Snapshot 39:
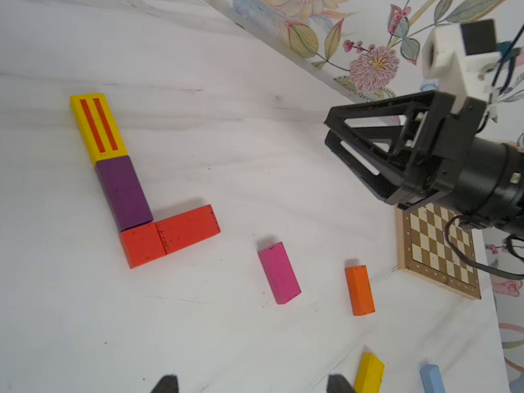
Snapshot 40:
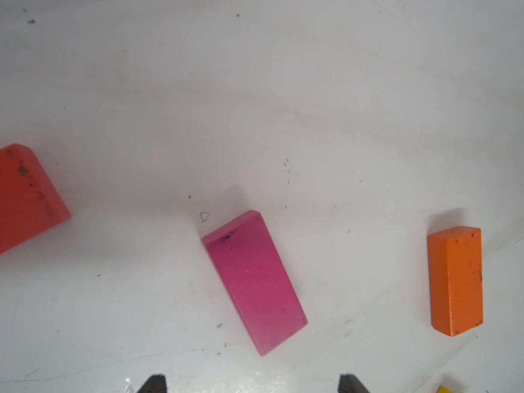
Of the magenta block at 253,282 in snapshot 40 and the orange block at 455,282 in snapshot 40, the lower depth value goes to the magenta block.
